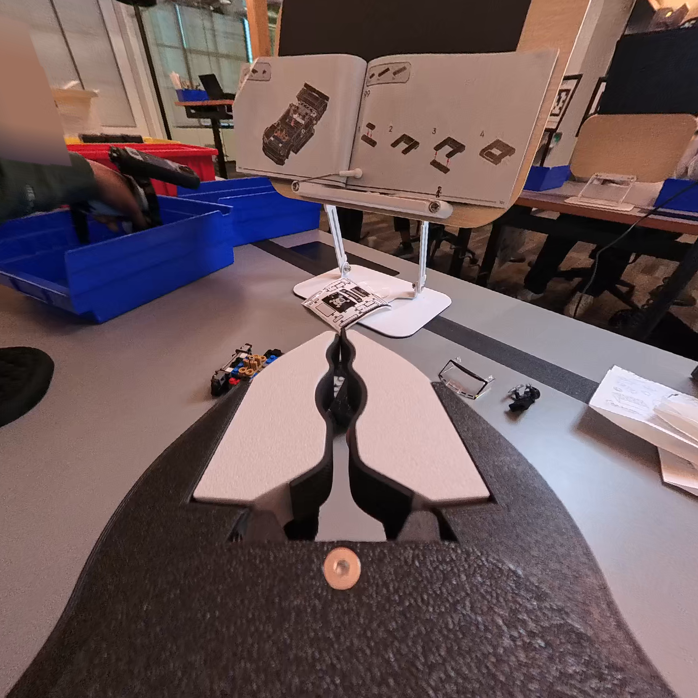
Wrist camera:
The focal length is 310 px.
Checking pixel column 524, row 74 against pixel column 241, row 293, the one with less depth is pixel column 524, row 74.
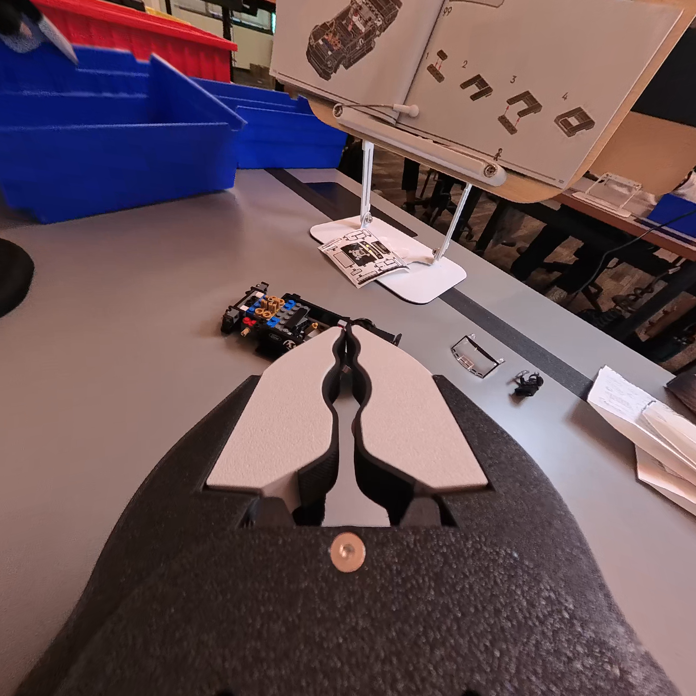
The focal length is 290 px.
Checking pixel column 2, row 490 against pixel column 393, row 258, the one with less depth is pixel column 2, row 490.
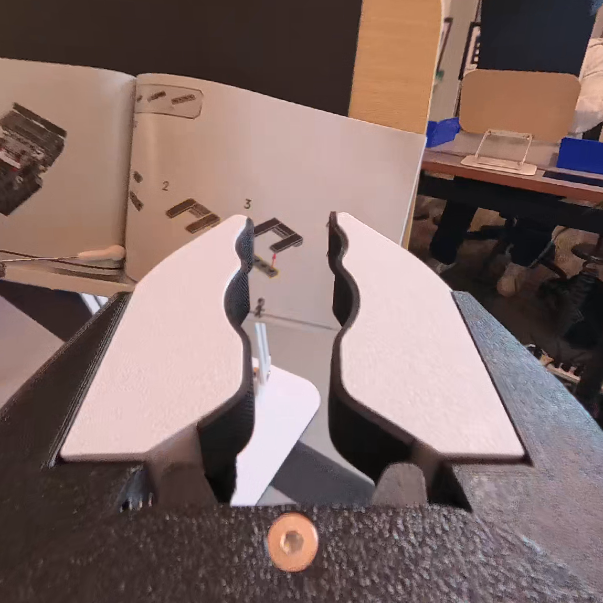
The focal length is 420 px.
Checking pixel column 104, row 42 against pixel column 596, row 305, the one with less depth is pixel column 104, row 42.
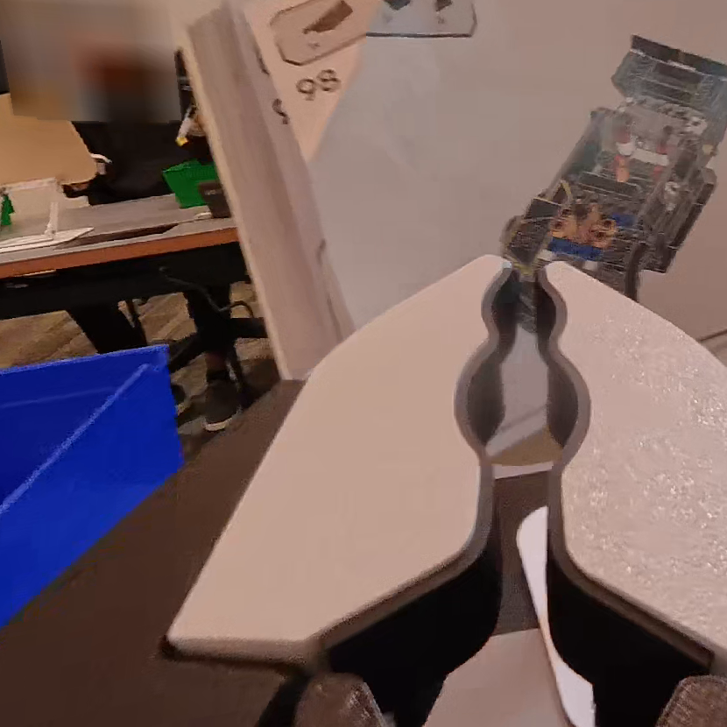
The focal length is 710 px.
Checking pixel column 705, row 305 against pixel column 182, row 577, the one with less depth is pixel column 182, row 577.
